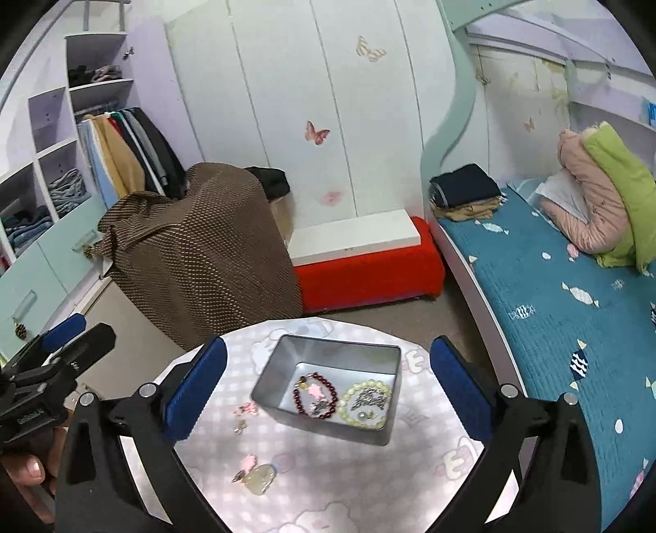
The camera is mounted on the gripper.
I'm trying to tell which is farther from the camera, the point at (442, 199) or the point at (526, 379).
the point at (442, 199)
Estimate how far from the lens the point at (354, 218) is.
1.359 meters
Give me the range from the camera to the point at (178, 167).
1.068 meters
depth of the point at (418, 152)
1.137 meters
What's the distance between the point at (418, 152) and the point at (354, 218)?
0.500 meters
